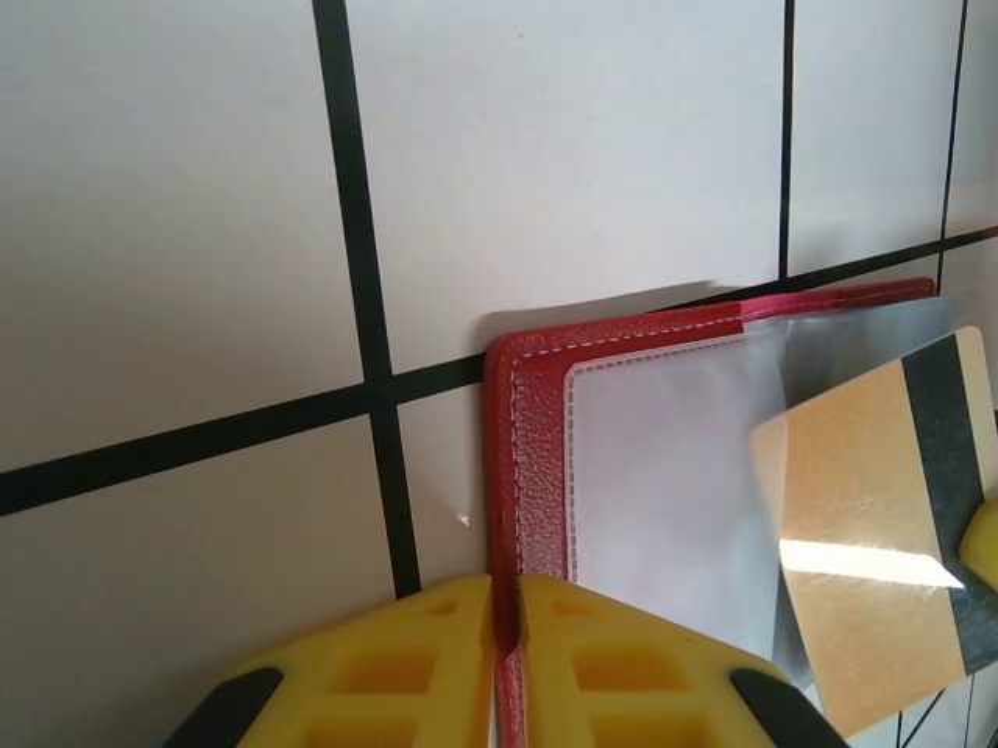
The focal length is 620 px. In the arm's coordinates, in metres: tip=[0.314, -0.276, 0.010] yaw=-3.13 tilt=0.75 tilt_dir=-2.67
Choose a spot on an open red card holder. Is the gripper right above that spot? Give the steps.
Open red card holder: pixel (526, 468)
Spot straight below the gripper: (495, 596)
Gap right in the image ≈ 0.001 m
Gap up in the image ≈ 0.021 m
Image right, in the arm's axes = (cos(yaw), sin(yaw)) = (cos(-3.13), sin(-3.13)) = (-1.000, -0.012)
Image up, in the arm's axes = (-sin(yaw), cos(yaw)) = (0.012, -1.000)
Move = gap right × image right + gap up × image up = 0.001 × (-1.000, -0.012) + 0.021 × (0.012, -1.000) = (-0.001, -0.021) m
Goal = tip + move = (0.314, -0.276) + (-0.001, -0.021) = (0.313, -0.297) m
Distance to move = √((-0.001)² + (-0.021)²) = 0.021 m
Lined up (within 0.02 m)? 0.021 ≥ 0.02, so no
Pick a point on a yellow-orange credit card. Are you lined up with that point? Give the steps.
Yellow-orange credit card: pixel (858, 515)
Spot straight below the gripper: (495, 596)
Gap right in the image ≈ 0.084 m
Gap up in the image ≈ -0.002 m
Image right, in the arm's axes = (cos(yaw), sin(yaw)) = (cos(-3.13), sin(-3.13)) = (-1.000, -0.012)
Image up, in the arm's axes = (-sin(yaw), cos(yaw)) = (0.012, -1.000)
Move = gap right × image right + gap up × image up = 0.084 × (-1.000, -0.012) + (-0.002) × (0.012, -1.000) = (-0.084, 0.001) m
Goal = tip + move = (0.314, -0.276) + (-0.084, 0.001) = (0.230, -0.275) m
Distance to move = √((-0.084)² + 0.001²) = 0.084 m
Lined up (within 0.02 m)? 0.084 ≥ 0.02, so no
